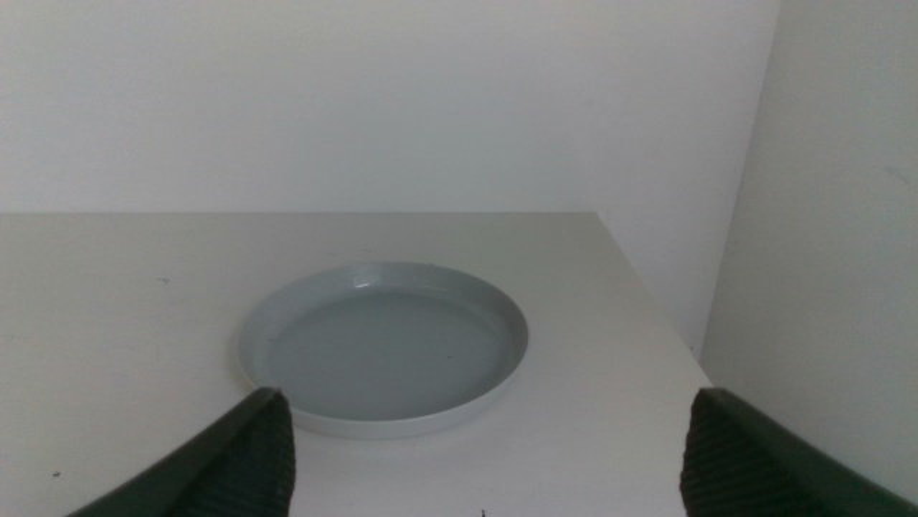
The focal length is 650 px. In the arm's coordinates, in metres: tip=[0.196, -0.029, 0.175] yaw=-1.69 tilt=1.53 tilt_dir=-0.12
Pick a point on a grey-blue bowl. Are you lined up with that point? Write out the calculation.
Grey-blue bowl: pixel (383, 345)
Spot straight below the gripper: below the picture
Offset right in the picture ≈ -0.059 m
Offset up in the picture ≈ 0.284 m
Picture right, in the arm's axes = (cos(yaw), sin(yaw)) = (cos(-1.69), sin(-1.69)) = (-0.119, -0.993)
Picture up, in the arm's axes = (-sin(yaw), cos(yaw)) = (0.993, -0.119)
Move = offset right × picture right + offset up × picture up = -0.059 × (-0.119, -0.993) + 0.284 × (0.993, -0.119) = (0.289, 0.025) m
Target = tip + move = (0.196, -0.029) + (0.289, 0.025) = (0.485, -0.004) m
Distance to move = √(0.289² + 0.025²) = 0.290 m
Lined up (within 0.02 m)? 0.290 ≥ 0.02, so no
